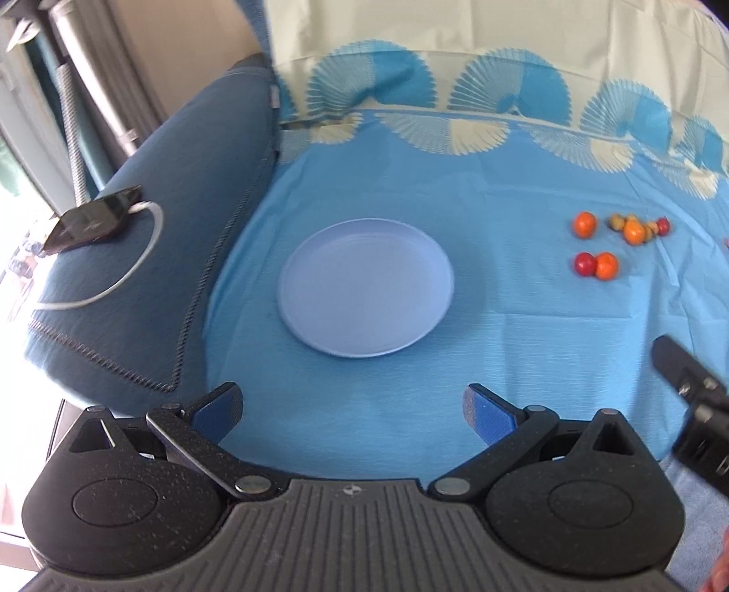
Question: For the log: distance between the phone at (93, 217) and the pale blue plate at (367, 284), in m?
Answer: 0.340 m

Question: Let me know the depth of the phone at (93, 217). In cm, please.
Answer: It's about 29.4 cm away.

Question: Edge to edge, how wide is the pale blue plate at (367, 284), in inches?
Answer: Roughly 7.8 in.

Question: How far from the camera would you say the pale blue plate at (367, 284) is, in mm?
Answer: That's 395 mm.

